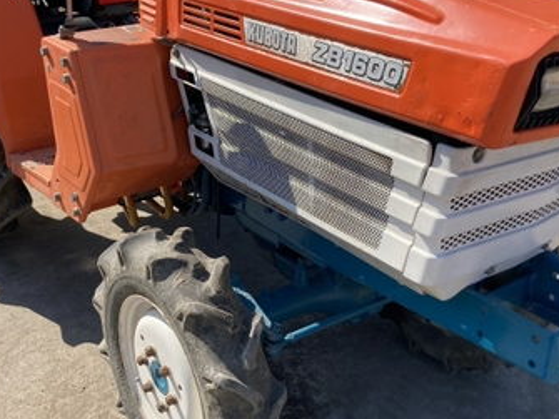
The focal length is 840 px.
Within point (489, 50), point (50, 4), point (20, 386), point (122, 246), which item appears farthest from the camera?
point (50, 4)

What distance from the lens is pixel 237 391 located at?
1.90 m

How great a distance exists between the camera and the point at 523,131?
5.25 feet

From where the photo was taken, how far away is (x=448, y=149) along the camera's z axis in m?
1.64

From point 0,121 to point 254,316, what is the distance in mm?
1273

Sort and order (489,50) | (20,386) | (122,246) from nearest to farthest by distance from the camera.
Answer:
(489,50) < (122,246) < (20,386)

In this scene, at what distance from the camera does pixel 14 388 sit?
2.63m

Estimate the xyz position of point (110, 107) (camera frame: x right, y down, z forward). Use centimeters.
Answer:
(-46, -28, 228)

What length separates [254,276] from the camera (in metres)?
3.32

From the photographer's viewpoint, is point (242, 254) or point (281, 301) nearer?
point (281, 301)

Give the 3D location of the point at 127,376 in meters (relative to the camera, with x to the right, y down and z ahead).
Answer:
(-0.43, 0.47, 2.37)

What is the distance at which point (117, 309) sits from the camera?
229 centimetres

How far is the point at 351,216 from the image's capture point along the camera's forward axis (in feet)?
6.32

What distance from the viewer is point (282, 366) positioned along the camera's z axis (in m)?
2.81

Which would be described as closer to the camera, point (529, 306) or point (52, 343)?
point (529, 306)

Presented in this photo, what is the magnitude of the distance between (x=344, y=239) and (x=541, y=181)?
458mm

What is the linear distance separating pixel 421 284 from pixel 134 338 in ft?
2.92

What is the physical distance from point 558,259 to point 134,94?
121cm

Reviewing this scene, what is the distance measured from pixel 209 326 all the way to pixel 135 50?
2.69 ft

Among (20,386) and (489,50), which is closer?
(489,50)

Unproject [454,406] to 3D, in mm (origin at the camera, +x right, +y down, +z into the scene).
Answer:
(548, 618, 2681)

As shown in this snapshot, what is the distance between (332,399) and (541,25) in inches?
58.4

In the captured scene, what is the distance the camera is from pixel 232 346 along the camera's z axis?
1966mm
